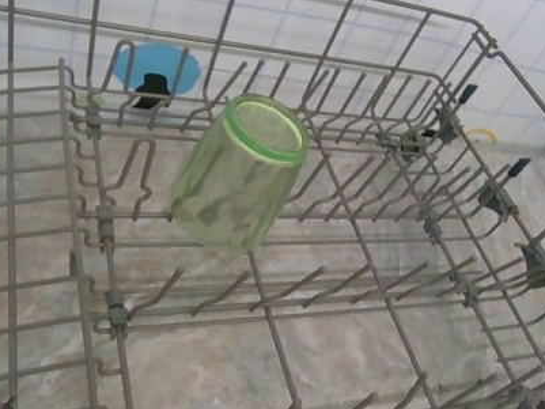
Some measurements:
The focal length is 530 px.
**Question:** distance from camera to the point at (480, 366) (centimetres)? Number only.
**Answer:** 47

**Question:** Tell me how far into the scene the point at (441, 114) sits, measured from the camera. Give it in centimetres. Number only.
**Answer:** 58

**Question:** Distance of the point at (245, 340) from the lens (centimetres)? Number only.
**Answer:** 40

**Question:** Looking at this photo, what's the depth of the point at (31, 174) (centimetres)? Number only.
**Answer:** 43

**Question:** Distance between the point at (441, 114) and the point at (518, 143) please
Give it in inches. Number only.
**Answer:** 12

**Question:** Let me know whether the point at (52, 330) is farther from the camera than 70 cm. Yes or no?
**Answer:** no

